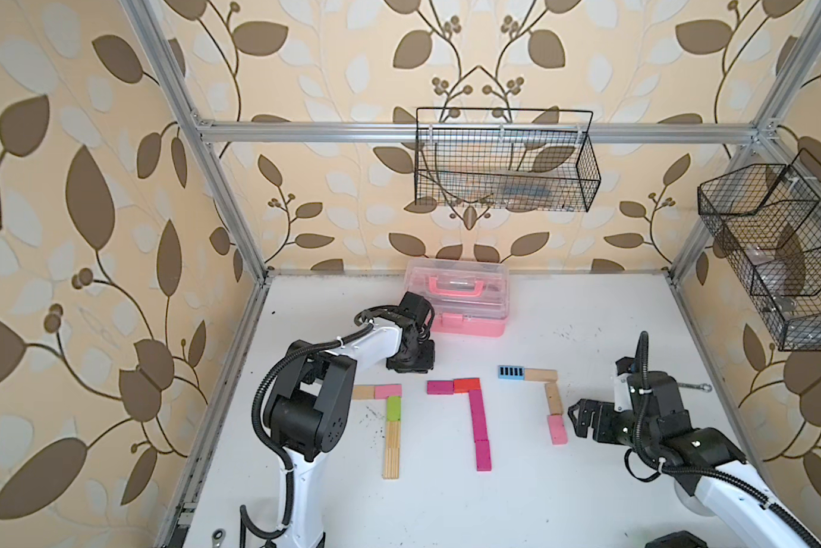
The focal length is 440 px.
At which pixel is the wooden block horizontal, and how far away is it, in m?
(549, 375), 1.015 m
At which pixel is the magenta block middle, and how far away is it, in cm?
(477, 406), 97.1 cm
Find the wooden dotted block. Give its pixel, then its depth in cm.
(555, 397), 98.1 cm
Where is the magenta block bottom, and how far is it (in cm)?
(484, 459), 89.0 cm
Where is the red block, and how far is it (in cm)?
(460, 385), 99.1 cm
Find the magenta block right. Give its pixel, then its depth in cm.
(479, 428), 92.9 cm
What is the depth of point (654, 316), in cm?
113.7
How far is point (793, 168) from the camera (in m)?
0.819
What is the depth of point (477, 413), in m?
0.954
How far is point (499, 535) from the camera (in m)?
0.809
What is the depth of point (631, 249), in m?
1.193
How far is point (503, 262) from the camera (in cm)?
123.6
